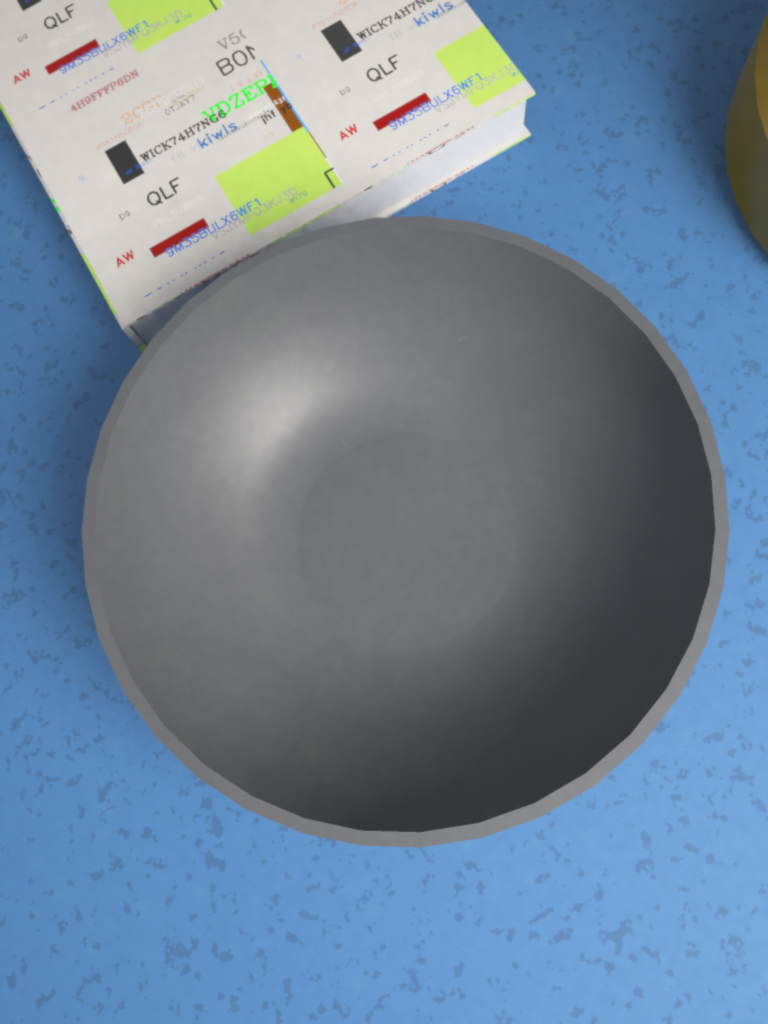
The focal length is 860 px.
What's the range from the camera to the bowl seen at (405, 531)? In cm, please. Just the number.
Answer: 23.5
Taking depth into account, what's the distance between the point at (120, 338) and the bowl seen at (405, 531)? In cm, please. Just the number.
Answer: 10.7
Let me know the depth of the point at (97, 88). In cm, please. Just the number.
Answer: 26.1
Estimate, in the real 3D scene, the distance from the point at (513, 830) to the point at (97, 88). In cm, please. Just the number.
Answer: 24.6
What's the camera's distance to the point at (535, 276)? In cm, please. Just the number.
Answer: 21.4
